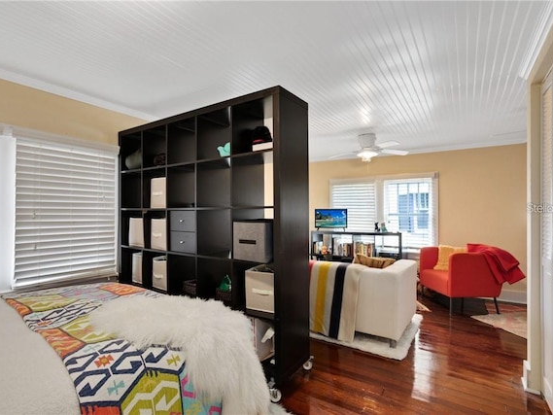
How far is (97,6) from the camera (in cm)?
158

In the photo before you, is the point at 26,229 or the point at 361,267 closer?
the point at 26,229

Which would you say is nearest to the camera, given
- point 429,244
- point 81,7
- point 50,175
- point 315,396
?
point 81,7

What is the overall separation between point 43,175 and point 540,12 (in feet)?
12.1

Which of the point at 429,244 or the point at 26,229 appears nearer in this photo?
the point at 26,229

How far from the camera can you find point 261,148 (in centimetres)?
219

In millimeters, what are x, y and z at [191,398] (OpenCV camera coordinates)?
(-325, 735, 1123)

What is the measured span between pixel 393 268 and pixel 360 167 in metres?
3.28

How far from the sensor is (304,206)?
2353 millimetres

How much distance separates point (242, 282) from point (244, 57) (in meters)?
1.74

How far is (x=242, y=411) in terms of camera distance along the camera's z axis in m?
1.22

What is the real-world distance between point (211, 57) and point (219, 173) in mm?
982

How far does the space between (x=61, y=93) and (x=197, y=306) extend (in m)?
2.43

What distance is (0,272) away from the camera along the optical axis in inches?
89.7

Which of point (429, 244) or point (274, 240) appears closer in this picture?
point (274, 240)

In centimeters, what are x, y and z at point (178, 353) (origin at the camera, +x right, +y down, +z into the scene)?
(-38, 57, 114)

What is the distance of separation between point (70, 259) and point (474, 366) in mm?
3720

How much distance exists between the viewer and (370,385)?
2.27 m

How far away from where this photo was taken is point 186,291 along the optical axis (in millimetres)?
2681

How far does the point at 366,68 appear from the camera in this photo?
2.34 metres

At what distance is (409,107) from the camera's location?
127 inches

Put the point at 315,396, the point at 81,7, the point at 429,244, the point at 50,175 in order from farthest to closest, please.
1. the point at 429,244
2. the point at 50,175
3. the point at 315,396
4. the point at 81,7

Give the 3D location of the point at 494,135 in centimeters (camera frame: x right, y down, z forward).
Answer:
(320, -106, 440)
